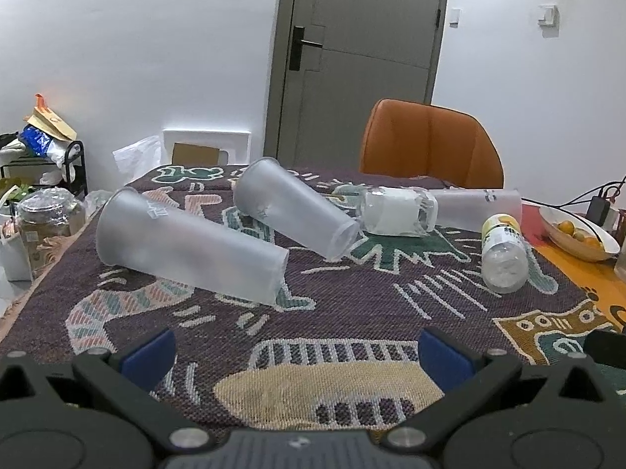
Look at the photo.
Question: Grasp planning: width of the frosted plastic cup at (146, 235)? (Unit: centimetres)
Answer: Roughly 6.6 cm

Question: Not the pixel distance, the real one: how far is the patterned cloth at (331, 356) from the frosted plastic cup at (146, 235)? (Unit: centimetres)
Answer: Roughly 20.1 cm

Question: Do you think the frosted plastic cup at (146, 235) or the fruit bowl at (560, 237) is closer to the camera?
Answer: The frosted plastic cup

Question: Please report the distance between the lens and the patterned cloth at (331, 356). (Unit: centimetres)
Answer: Roughly 29.4 cm

